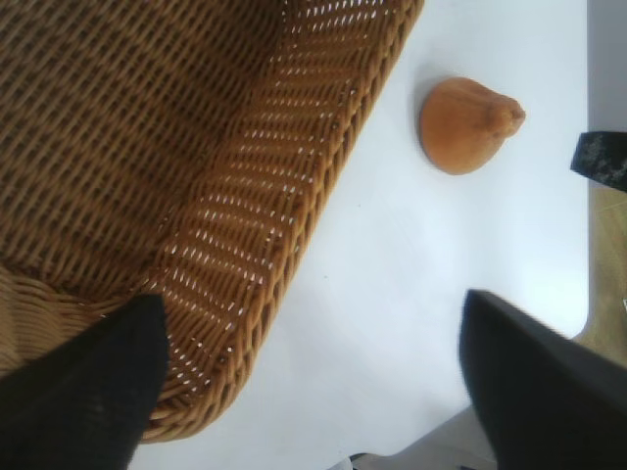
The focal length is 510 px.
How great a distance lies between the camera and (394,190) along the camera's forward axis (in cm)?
43.0

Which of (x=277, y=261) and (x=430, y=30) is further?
(x=430, y=30)

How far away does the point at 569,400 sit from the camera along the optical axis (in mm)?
78

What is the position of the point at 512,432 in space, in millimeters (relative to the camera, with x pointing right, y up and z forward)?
(38, -41, 99)

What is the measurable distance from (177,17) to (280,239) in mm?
136

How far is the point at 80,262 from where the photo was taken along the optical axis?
25.1 centimetres

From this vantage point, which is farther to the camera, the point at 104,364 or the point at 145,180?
the point at 145,180

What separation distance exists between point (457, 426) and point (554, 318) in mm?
209

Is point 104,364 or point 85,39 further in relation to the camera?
point 85,39

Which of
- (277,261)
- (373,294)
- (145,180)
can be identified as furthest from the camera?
(373,294)

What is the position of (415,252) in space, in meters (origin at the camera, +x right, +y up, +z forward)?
(0.086, -0.027, 0.452)

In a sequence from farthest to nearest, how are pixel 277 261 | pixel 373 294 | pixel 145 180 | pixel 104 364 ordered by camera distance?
pixel 373 294 > pixel 145 180 > pixel 277 261 > pixel 104 364

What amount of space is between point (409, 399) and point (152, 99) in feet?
1.111

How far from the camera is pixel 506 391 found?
3.99 inches

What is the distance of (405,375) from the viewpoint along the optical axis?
45.2cm

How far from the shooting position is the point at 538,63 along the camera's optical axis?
22.15 inches

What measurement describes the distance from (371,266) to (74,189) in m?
0.242

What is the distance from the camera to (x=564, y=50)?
23.56 inches

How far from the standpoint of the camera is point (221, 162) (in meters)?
0.287

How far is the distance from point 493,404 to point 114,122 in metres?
0.222

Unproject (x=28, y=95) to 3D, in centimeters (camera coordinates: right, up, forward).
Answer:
(-13.2, 5.7, 23.1)

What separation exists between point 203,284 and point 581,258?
0.571 metres

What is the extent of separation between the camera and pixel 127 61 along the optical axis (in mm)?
257
